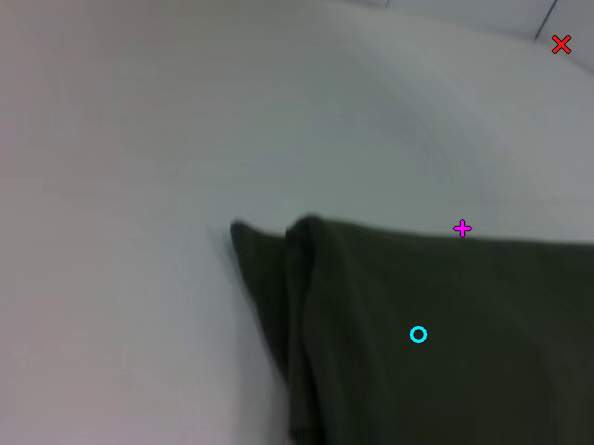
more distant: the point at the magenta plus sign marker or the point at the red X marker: The point at the red X marker
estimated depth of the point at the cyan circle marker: 34.2cm
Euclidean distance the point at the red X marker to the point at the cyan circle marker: 103.8cm
